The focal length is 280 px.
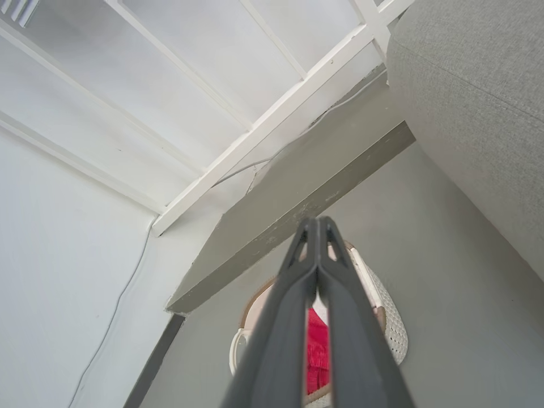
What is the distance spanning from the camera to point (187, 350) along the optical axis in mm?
873

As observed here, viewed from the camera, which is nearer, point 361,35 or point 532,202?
point 532,202

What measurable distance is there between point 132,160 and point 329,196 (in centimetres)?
60.0

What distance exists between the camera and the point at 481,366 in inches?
13.39

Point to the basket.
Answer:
(390, 326)

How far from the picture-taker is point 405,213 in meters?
0.560

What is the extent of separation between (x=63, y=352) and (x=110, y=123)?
641 mm

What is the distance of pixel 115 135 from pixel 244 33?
0.479 meters

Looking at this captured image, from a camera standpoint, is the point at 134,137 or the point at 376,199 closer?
the point at 376,199

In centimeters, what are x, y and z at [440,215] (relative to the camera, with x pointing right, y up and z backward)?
(32.5, -2.1, -49.9)

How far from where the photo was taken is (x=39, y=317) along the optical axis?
2.514ft

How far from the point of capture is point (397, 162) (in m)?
0.648

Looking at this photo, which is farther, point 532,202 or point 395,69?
point 395,69

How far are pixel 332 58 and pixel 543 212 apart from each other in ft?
1.948

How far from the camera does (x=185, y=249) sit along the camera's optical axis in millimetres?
984

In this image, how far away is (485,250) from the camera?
40.6 cm

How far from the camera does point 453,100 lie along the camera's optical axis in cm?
25.0

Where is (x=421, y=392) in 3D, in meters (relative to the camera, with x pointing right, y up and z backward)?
(0.219, -0.278, -0.378)
